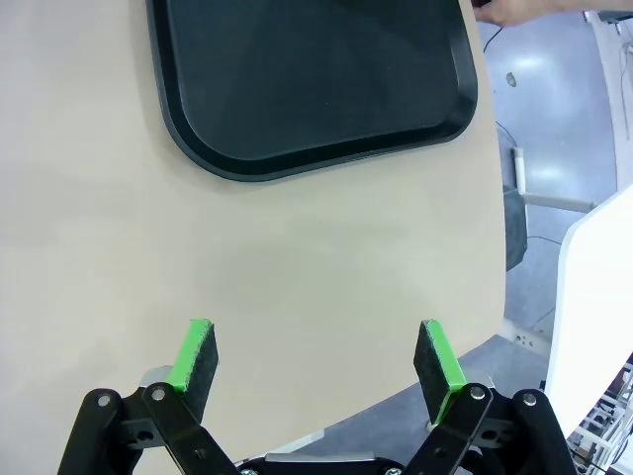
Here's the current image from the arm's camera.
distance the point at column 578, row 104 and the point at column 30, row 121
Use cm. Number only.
248.4
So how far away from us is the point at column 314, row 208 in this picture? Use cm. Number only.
26.0
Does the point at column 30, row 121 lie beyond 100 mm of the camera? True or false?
True.
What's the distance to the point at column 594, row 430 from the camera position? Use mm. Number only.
1985
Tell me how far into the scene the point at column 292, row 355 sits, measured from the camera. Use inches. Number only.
10.9
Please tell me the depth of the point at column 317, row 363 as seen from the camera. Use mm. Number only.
288
